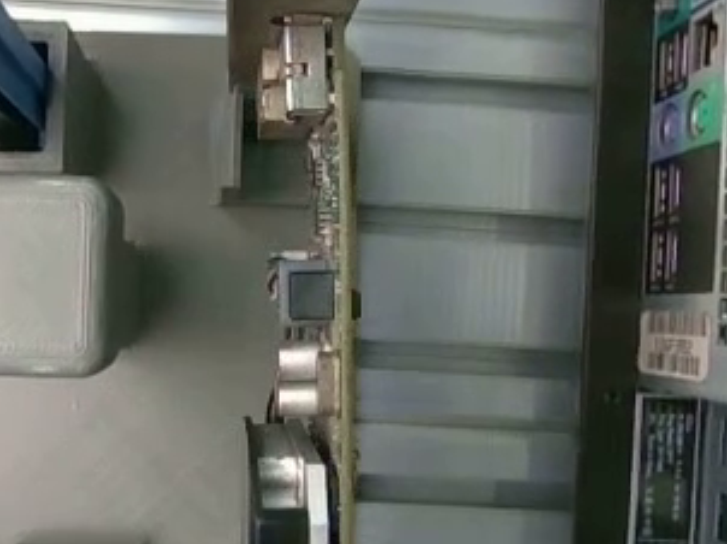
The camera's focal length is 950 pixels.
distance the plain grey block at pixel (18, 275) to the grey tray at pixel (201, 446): 15.1 cm
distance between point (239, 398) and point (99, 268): 14.6 cm
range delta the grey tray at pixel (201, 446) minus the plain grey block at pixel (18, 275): 14.2 cm
